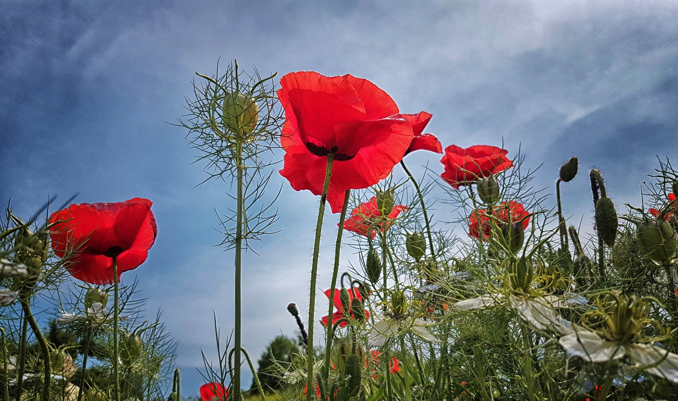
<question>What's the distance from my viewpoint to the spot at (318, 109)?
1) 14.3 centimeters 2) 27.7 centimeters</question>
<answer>2) 27.7 centimeters</answer>
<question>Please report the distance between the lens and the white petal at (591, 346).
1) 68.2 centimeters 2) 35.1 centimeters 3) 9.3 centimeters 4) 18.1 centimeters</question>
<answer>4) 18.1 centimeters</answer>
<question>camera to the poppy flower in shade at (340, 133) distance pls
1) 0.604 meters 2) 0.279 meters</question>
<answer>2) 0.279 meters</answer>
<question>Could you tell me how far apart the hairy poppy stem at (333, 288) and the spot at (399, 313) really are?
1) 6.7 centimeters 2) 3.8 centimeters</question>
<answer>2) 3.8 centimeters</answer>
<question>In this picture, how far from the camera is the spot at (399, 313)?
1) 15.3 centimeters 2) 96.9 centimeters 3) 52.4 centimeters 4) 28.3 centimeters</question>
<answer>4) 28.3 centimeters</answer>
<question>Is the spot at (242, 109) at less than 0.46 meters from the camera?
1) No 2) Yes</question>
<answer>2) Yes</answer>
